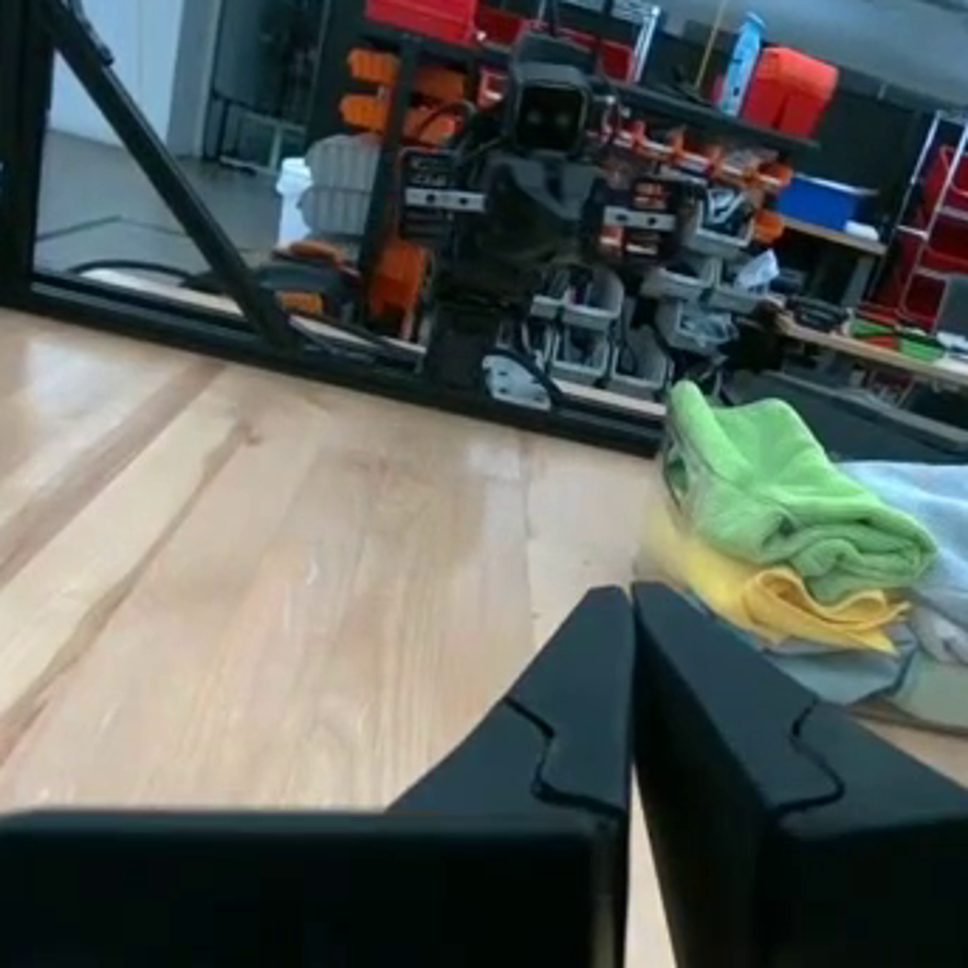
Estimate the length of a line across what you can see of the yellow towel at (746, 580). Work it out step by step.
Physical size: about 14.2 cm
Edges: (645, 535), (892, 646)
Apparent size = sqrt((892 - 645)^2 + (646 - 535)^2) = 271 px
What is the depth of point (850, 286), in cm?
401.0
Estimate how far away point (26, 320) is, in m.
0.696
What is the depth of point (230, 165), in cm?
519.0
